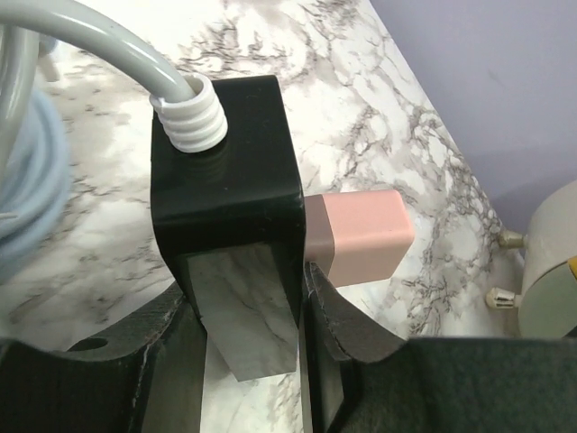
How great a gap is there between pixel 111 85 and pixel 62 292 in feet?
0.420

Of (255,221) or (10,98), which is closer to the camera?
(255,221)

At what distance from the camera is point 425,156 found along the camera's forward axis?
1.593 feet

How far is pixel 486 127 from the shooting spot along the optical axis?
579 millimetres

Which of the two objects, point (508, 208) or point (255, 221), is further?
point (508, 208)

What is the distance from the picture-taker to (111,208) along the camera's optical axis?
0.203m

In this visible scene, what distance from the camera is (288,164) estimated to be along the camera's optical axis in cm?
8.2

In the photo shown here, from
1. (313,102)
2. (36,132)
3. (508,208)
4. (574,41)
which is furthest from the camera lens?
(508,208)

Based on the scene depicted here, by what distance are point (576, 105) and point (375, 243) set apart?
52.4 centimetres

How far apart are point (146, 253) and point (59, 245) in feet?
0.138

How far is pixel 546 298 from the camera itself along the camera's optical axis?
384mm

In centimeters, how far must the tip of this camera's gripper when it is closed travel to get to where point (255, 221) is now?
7.2

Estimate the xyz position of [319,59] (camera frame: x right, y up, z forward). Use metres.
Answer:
(0.032, 0.162, 0.406)

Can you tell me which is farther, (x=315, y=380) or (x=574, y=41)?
(x=574, y=41)

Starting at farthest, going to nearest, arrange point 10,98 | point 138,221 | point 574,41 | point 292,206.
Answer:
point 574,41 → point 138,221 → point 10,98 → point 292,206

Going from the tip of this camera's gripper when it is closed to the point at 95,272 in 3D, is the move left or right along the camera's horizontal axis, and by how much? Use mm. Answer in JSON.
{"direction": "left", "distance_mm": 82}

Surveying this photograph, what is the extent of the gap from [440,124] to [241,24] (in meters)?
0.339

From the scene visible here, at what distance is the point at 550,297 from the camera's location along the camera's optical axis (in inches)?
15.05

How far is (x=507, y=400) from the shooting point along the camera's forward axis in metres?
0.032

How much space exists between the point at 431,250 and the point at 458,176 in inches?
6.75

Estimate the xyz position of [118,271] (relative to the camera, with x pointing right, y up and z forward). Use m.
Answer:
(-0.086, -0.028, 0.194)

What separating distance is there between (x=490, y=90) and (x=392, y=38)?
15.7 cm

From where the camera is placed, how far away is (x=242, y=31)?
0.339 m

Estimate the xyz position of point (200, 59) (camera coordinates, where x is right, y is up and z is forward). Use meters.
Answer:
(-0.066, 0.117, 0.290)

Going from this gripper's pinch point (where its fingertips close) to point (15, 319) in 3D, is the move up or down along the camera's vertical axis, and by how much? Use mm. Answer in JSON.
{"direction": "down", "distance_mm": 23}

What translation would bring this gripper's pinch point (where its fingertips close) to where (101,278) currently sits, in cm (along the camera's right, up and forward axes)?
(-8.0, -1.0, 3.8)

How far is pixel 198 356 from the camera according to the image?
0.367ft
